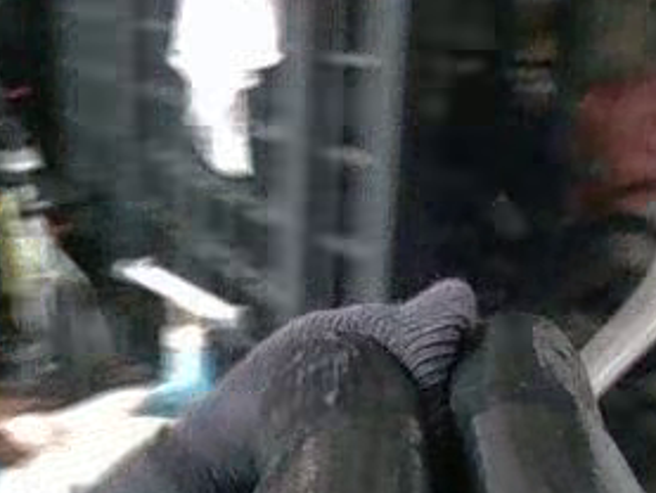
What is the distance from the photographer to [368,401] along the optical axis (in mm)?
77

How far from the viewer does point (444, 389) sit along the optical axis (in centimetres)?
8.3

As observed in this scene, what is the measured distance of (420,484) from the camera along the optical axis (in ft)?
0.226

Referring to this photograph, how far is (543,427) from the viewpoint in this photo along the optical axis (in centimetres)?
7.1

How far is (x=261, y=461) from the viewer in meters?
0.082

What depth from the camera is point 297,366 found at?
8.6cm

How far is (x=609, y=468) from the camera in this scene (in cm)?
6.9

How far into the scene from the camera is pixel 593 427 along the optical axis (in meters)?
0.075

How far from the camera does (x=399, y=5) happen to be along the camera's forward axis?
127.6 cm
